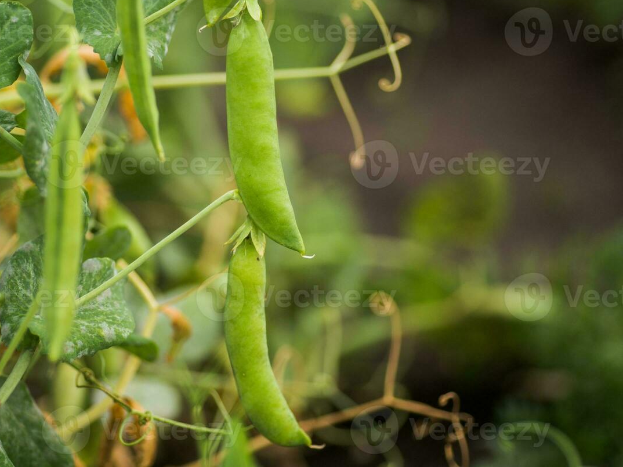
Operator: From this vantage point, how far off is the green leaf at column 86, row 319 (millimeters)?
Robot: It's about 309 millimeters away.
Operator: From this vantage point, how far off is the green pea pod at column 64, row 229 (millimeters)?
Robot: It's about 259 millimeters away.
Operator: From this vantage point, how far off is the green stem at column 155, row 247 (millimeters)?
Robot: It's about 296 millimeters away.
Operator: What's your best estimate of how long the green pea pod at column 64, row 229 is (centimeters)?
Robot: My estimate is 6.6 centimeters.
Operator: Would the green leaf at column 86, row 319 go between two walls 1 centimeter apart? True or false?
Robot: False.
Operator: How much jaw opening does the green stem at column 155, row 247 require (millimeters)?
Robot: roughly 2 millimeters
